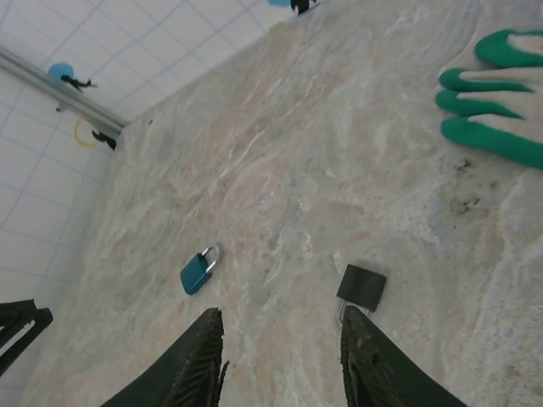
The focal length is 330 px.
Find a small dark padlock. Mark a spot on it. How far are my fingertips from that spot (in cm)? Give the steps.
Where the fingertips would meet: pixel (281, 325), depth ≈ 9.5 cm
Small dark padlock: pixel (360, 289), depth ≈ 25.2 cm
Forward = object depth − fingertip depth = 25.2 − 9.5 = 15.7 cm
Right of the fingertips ≈ 6.3 cm
Down from the fingertips ≈ 3.0 cm
Distance = √(forward² + right² + down²) = √(15.7² + 6.3² + 3.0²) = 17.2 cm
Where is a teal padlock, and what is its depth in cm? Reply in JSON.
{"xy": [198, 271], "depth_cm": 38.3}
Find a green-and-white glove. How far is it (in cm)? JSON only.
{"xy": [492, 111], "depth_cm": 23.5}
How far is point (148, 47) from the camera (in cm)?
63.4
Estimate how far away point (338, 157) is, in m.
0.336
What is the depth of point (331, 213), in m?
0.313
